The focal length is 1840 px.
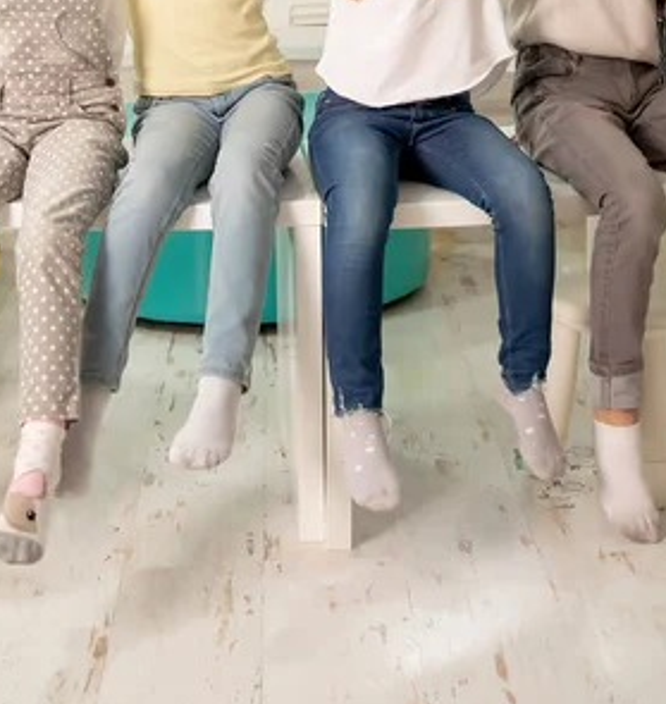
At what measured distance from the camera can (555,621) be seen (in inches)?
82.7

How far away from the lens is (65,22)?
2351 millimetres

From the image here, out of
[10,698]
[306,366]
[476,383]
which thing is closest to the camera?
[10,698]

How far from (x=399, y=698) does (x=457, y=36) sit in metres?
0.89

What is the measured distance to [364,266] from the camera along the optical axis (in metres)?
2.20

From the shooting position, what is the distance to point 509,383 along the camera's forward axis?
2.28m

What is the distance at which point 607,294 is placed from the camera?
2285mm

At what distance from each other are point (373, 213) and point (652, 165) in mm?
460

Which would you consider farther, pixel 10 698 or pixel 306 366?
pixel 306 366

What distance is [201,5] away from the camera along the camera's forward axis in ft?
8.13

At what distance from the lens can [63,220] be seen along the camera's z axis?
218 centimetres

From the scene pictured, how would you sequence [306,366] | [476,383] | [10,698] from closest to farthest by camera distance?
[10,698] → [306,366] → [476,383]

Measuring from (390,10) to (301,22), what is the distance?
6.69ft

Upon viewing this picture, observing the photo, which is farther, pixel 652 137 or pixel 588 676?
pixel 652 137

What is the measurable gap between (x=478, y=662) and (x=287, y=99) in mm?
822

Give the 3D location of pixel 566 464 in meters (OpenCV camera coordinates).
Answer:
(0.32, 0.15, 2.54)

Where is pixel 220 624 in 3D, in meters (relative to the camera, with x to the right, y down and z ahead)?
(-0.13, 0.31, 2.12)

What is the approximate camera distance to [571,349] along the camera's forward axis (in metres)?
2.53

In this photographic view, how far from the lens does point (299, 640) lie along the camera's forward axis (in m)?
2.08

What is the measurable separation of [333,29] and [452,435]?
0.66 metres

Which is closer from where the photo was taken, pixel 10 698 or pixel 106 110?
pixel 10 698

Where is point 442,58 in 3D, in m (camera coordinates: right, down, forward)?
(0.14, -0.38, 2.37)

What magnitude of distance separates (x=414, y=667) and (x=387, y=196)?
0.58 meters
